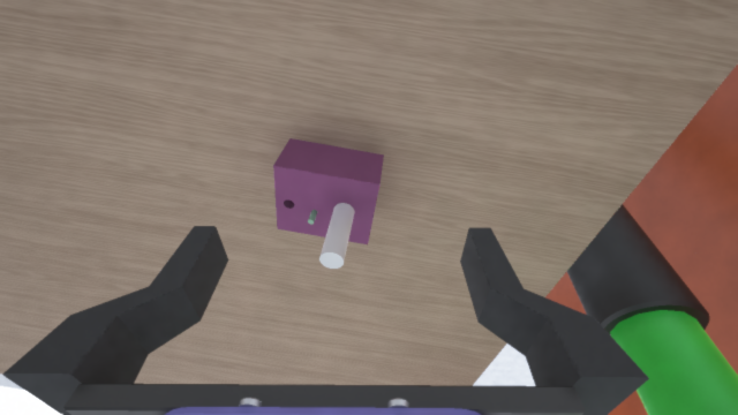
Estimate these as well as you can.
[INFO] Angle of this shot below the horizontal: 50°
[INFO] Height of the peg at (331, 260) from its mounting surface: 46 mm
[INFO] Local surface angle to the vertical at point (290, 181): 90°
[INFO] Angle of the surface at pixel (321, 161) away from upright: 0°
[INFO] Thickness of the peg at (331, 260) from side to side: 15 mm
